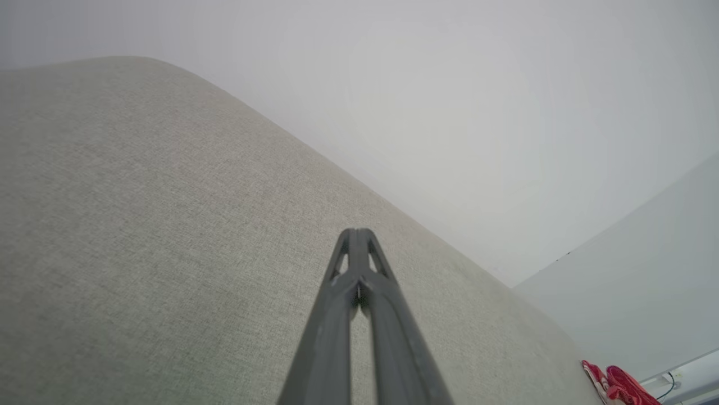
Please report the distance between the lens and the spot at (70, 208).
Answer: 17.4 centimetres
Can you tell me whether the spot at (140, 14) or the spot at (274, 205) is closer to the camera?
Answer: the spot at (274, 205)
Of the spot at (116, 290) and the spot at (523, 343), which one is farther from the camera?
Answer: the spot at (523, 343)
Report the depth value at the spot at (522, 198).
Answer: 66.9 centimetres
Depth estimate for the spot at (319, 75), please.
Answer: 54.8 centimetres
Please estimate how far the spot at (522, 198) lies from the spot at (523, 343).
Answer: 38.8 centimetres
